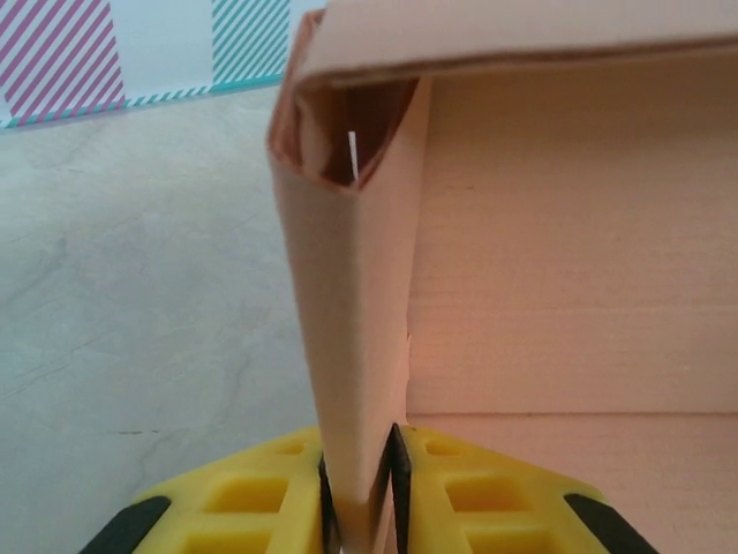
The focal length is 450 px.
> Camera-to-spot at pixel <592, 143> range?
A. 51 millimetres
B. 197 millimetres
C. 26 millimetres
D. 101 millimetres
D
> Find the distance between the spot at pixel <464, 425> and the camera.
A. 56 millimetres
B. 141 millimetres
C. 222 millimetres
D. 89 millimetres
B
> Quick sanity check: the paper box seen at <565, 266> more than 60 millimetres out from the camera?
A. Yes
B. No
A
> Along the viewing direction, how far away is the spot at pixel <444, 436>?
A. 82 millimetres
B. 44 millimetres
A
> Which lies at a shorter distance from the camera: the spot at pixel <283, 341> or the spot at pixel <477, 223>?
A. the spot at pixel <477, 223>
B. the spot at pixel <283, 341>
A
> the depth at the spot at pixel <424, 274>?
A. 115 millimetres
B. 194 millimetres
A
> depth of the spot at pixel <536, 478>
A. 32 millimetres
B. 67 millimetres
B
